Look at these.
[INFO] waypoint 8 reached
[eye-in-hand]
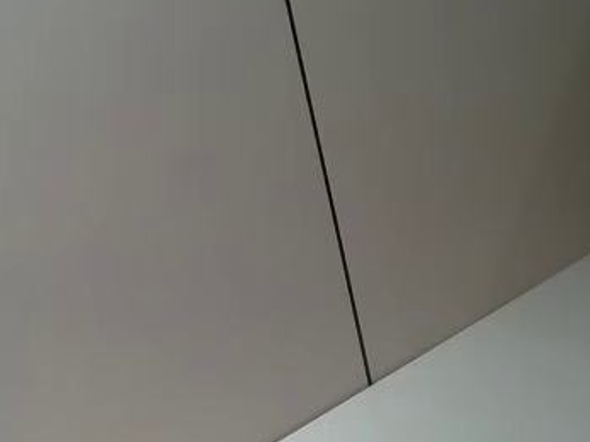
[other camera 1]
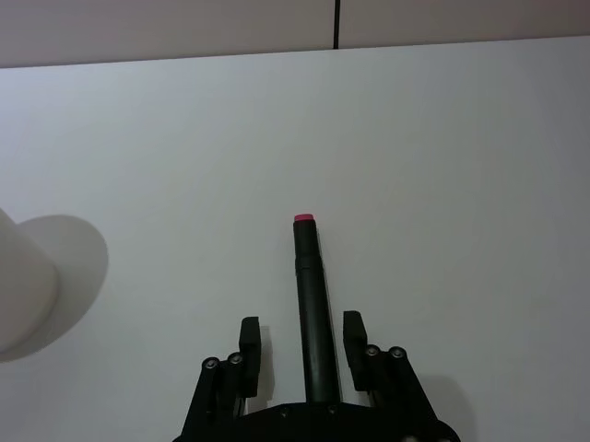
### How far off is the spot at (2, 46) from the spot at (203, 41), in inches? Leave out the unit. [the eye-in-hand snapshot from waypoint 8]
5.7

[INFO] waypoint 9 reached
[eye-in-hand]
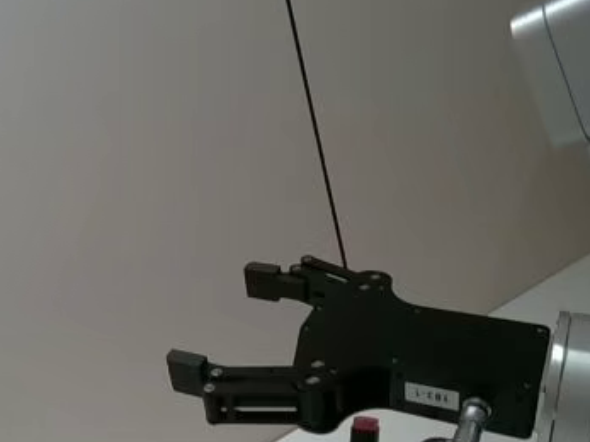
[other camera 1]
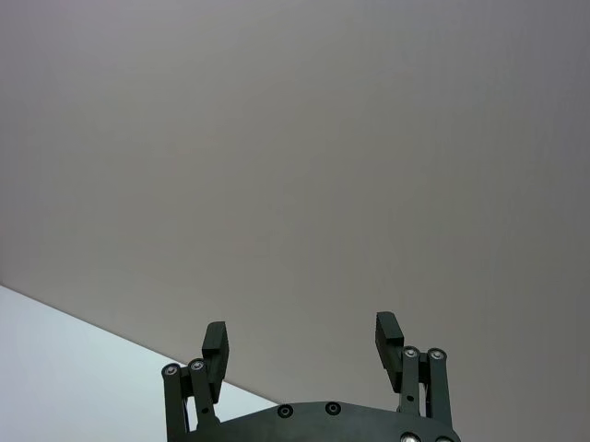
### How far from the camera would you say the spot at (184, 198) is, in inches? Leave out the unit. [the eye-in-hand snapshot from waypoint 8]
19.6

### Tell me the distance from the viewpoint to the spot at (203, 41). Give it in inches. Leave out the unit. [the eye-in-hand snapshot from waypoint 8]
19.4

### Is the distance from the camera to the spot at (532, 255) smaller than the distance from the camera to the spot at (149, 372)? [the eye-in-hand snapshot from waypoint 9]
no

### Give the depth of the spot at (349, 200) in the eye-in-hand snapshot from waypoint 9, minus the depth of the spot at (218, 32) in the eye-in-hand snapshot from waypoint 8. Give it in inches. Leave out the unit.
3.7

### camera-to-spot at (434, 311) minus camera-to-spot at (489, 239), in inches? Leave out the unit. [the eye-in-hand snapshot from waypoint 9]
-16.6

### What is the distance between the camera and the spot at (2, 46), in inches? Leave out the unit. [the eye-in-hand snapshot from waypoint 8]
16.1

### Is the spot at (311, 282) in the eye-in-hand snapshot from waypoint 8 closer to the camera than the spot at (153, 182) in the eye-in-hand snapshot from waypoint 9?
no

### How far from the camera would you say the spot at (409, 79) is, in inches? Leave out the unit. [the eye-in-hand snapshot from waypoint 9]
24.2

